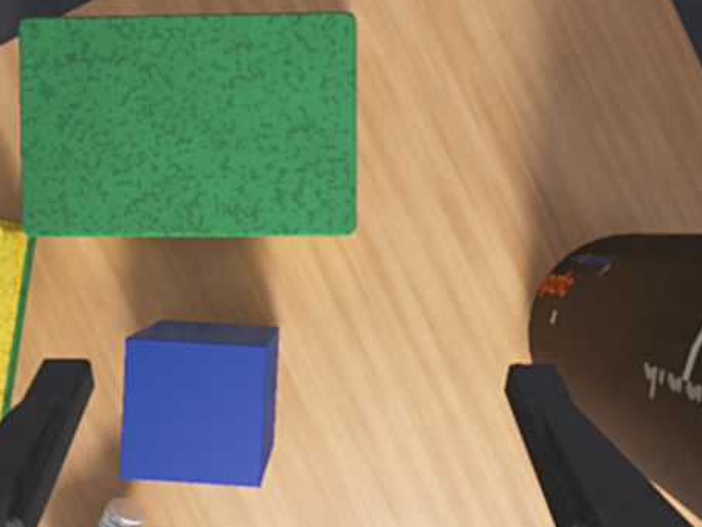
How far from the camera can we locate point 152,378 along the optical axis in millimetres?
194

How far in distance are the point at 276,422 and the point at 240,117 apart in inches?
4.08

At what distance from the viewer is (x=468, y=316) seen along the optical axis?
235 millimetres

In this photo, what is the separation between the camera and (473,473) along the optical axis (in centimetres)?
23.8

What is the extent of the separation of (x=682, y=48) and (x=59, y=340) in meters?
0.231

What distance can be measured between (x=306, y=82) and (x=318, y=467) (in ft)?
0.420

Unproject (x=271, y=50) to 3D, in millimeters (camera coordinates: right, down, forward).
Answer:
(-24, -64, 204)

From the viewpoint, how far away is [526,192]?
234 mm

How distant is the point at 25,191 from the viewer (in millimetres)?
205

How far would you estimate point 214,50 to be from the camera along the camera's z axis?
203 millimetres

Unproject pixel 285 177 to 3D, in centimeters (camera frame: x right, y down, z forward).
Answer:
(-2.0, -2.6, 20.5)

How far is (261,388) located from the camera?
0.638 feet

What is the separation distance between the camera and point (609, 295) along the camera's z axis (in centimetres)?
17.5
